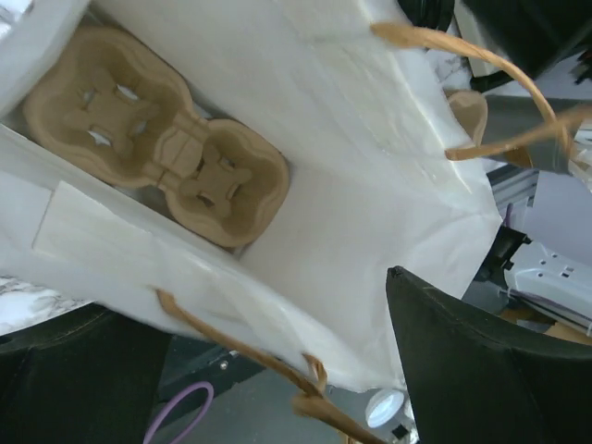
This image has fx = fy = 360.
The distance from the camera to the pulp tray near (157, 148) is 12.1 inches.
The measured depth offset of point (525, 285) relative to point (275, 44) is 10.7 inches.
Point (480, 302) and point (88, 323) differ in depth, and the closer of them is point (88, 323).
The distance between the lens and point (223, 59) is 10.1 inches.
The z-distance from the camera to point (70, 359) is 3.0 inches.
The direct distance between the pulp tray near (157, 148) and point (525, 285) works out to 19.3 inches.
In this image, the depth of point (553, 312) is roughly 29.8 inches.
